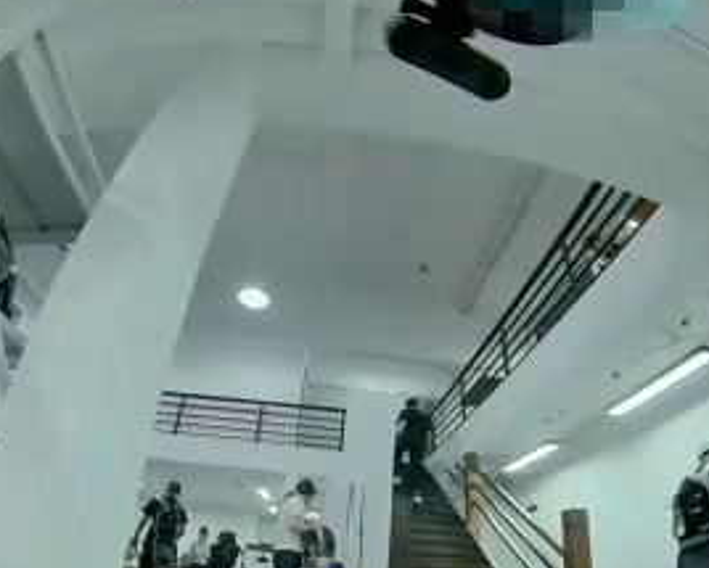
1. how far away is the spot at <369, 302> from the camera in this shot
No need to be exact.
approximately 7.3 m
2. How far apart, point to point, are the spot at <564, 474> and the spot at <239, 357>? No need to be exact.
approximately 5.4 m
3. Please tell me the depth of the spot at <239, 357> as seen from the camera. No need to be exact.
approximately 6.8 m
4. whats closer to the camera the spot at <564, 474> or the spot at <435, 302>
the spot at <564, 474>
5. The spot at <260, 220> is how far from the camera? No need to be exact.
approximately 6.0 m
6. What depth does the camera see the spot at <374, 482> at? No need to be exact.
approximately 2.5 m
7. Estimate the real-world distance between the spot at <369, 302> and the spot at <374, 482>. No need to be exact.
approximately 4.8 m
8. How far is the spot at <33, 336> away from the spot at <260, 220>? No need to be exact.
approximately 5.4 m
